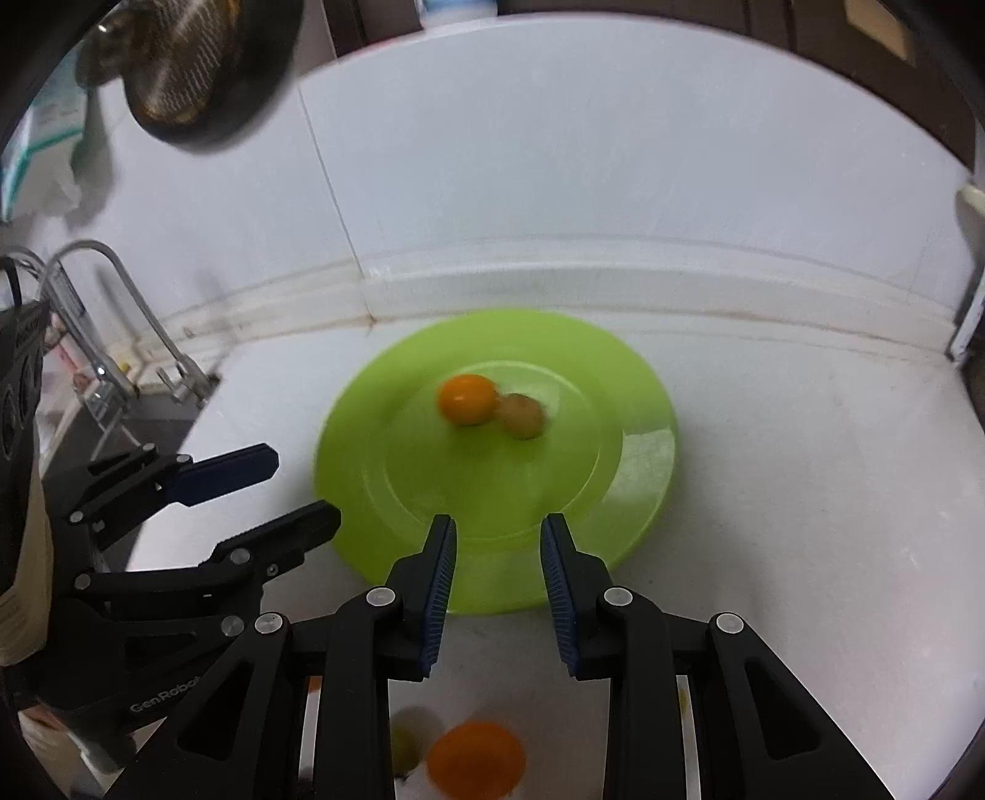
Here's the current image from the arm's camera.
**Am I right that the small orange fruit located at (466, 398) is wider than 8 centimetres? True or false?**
false

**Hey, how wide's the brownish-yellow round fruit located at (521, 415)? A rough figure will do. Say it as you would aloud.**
three centimetres

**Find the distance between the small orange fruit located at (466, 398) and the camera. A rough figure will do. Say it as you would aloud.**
twenty-two centimetres

